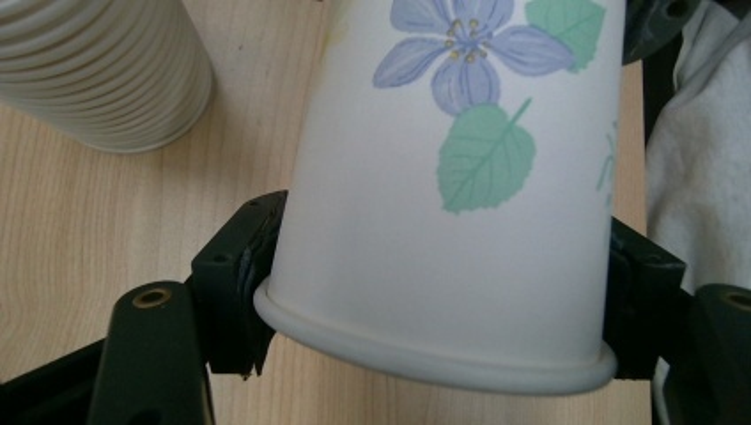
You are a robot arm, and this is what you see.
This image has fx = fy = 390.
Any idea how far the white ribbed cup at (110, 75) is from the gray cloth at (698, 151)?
26 cm.
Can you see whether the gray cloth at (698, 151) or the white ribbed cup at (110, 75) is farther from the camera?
The gray cloth.
